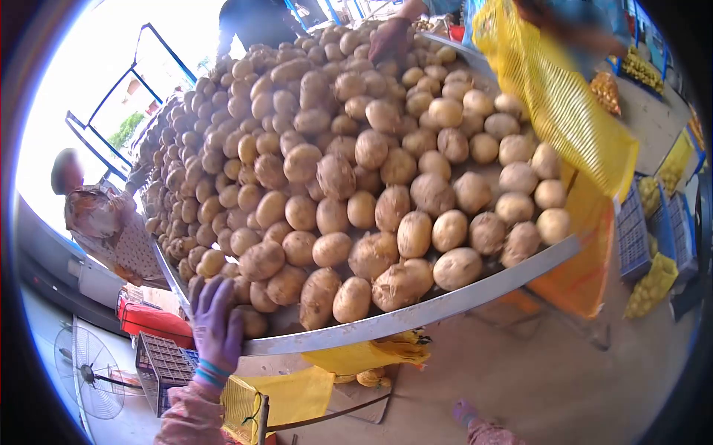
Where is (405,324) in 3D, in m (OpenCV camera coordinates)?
(0.044, 0.109, 0.228)

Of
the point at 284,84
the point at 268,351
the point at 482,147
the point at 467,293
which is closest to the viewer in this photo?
the point at 467,293

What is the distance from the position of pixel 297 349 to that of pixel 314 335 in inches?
1.35

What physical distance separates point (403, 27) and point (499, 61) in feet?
0.822

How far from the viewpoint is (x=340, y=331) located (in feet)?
0.802

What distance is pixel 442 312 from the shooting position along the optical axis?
0.223 m

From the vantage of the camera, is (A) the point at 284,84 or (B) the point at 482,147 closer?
(B) the point at 482,147

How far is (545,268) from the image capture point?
0.685 ft

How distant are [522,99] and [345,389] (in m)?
1.195

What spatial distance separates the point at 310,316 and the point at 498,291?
0.235m

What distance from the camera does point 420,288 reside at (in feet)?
0.863

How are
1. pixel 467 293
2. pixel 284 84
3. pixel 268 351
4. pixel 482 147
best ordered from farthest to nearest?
1. pixel 284 84
2. pixel 482 147
3. pixel 268 351
4. pixel 467 293

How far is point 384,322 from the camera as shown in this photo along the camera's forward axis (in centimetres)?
23.5

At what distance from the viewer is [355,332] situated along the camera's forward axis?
9.43 inches

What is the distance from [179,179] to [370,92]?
500mm

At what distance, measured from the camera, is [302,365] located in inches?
37.64

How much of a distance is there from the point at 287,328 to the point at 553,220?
41.7 centimetres

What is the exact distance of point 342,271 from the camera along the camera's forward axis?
33.3 cm

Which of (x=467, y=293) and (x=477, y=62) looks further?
(x=477, y=62)

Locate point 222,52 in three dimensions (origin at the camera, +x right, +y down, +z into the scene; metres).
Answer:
(-0.874, -1.052, 0.895)

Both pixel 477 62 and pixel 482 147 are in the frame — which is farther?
pixel 477 62

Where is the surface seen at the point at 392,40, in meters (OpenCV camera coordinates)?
(0.064, -0.426, 0.402)

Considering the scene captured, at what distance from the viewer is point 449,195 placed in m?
0.284
